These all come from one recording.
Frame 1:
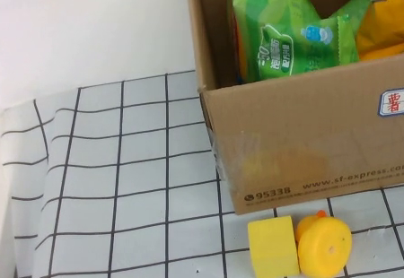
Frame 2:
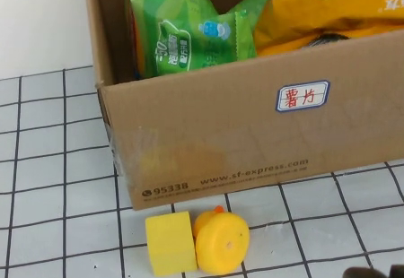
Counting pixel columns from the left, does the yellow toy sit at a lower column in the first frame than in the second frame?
no
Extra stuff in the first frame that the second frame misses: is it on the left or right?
left
